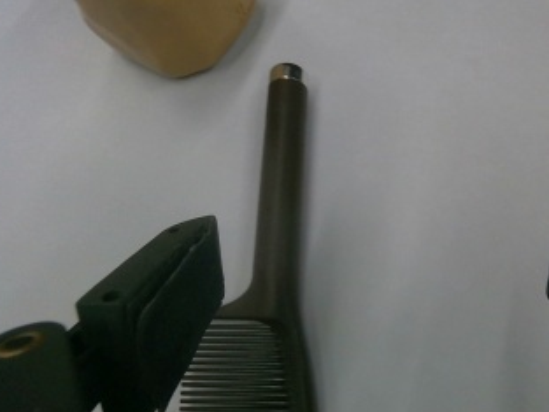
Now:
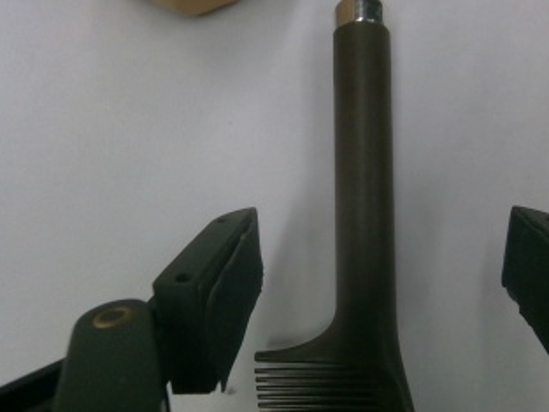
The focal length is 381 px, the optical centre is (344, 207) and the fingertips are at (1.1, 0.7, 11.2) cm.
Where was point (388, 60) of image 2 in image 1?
[305, 106]
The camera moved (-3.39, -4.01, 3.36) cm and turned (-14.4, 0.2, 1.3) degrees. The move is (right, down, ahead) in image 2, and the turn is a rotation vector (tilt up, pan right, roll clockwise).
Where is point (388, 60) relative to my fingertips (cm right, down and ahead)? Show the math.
Same point in image 1: (305, 106)
Lens distortion: small
Corrected for the turn = (305, 106) rotated by (14.4, -0.2, -1.3) degrees = (296, -5)
Shift in x = 296 - 388 = -92 px
Pixels from centre = 296 - 344 = -48 px
Depth = (focal length * move right - pixels from centre * move ahead) / shift = (381 * (-3.39) - (-48) * 3.36) / (-92) = (-1291.59 - (-161.28)) / (-92) = -1130.31 / (-92) = 12.3 cm
Right of the camera = (x - centre x) * depth / focal length = (388 - 344) * 12.3 / 381 = 1.4 cm
Down from the camera = (y - centre y) * depth / focal length = (60 - 207) * 12.3 / 381 = -4.7 cm
Offset = (right, down, depth) - fingertips = (1.4, -4.7, 12.3) - (1.1, 0.7, 11.2) = (0.3, -5.4, 1.1) cm
Is that point where the fingertips would close? no
